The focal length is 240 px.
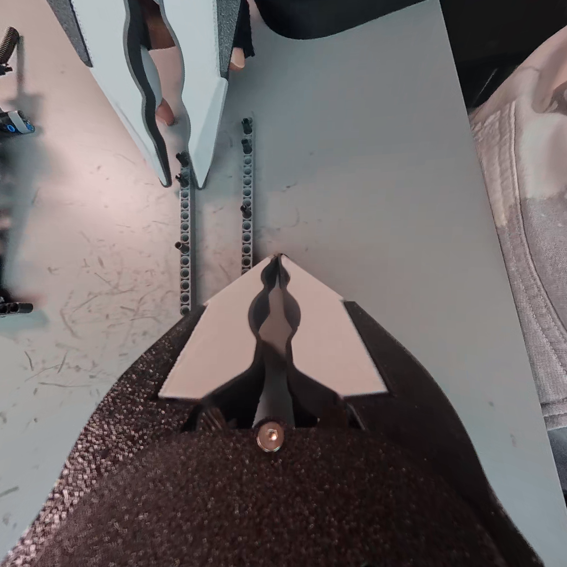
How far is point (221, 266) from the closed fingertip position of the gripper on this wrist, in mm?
42

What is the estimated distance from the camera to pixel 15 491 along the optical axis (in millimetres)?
141

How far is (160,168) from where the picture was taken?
157 millimetres

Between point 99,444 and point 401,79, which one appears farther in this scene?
point 401,79

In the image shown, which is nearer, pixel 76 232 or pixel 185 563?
pixel 185 563

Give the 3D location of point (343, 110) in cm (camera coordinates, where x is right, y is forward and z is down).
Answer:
(4.3, 17.3, -12.6)

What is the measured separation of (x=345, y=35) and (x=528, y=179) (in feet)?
0.556

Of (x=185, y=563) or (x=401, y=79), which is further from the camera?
(x=401, y=79)

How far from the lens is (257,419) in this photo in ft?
0.448

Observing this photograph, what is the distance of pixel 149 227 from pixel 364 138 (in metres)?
0.164

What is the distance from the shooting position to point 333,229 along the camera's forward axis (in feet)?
0.510

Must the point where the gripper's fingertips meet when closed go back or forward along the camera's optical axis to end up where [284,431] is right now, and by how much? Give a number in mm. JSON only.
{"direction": "back", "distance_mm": 100}

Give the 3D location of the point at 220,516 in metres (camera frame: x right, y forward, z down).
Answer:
(-0.011, 0.041, 0.040)

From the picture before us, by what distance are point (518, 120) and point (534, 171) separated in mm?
37

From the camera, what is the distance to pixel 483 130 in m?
0.166

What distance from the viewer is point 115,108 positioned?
0.447 feet

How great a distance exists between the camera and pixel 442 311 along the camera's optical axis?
0.453ft

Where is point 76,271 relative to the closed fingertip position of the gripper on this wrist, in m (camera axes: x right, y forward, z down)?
(-0.146, 0.015, 0.006)

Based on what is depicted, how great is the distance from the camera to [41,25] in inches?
8.85

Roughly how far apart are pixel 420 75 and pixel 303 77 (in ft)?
0.278

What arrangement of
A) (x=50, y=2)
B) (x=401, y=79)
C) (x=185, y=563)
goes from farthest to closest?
(x=401, y=79)
(x=50, y=2)
(x=185, y=563)

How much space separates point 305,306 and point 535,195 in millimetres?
149

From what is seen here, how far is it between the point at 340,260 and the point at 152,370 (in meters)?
0.117

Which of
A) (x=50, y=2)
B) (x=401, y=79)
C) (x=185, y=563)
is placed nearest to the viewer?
(x=185, y=563)

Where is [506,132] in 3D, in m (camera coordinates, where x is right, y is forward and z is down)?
(0.142, 0.151, -0.096)

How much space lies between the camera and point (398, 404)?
0.204 feet

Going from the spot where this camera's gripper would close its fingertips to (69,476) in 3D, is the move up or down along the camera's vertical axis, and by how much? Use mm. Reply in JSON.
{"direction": "down", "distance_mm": 57}
